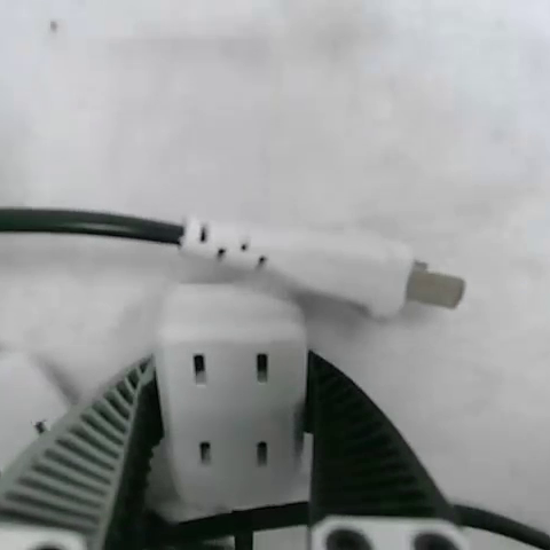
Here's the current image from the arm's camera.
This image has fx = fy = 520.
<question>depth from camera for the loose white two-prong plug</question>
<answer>98 millimeters</answer>
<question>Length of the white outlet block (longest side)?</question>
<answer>48 millimeters</answer>
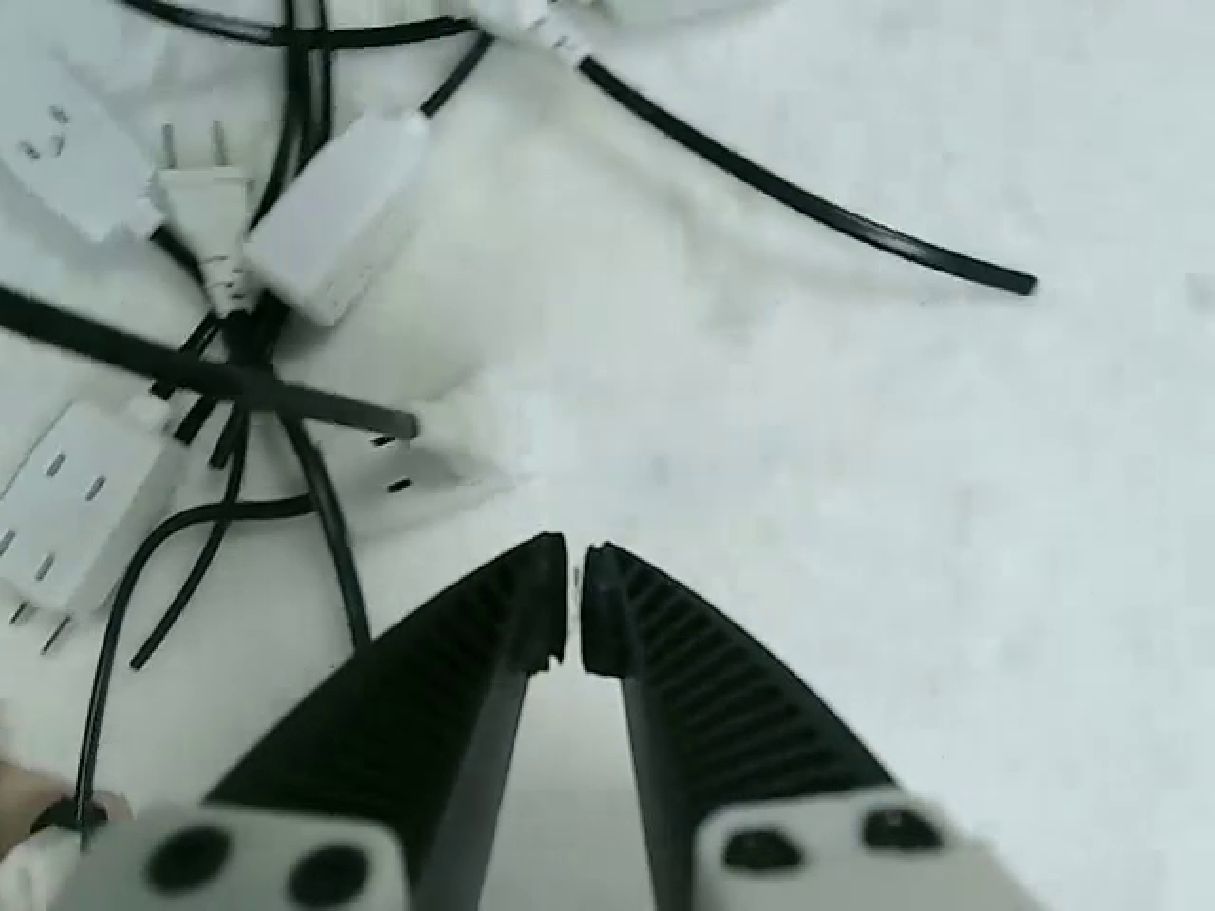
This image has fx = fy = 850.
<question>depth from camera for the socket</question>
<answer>211 millimeters</answer>
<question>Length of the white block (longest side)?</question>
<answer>59 millimeters</answer>
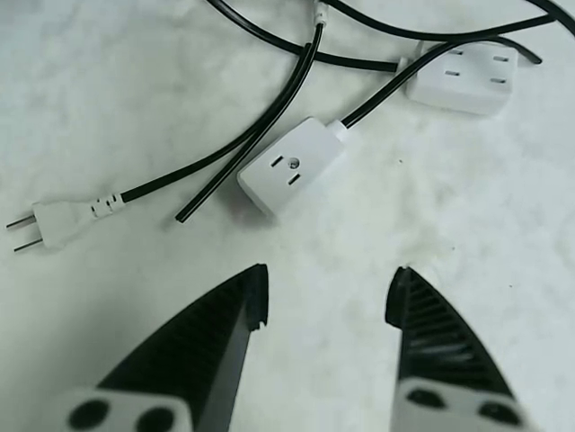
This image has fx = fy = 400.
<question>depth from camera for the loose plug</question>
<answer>193 millimeters</answer>
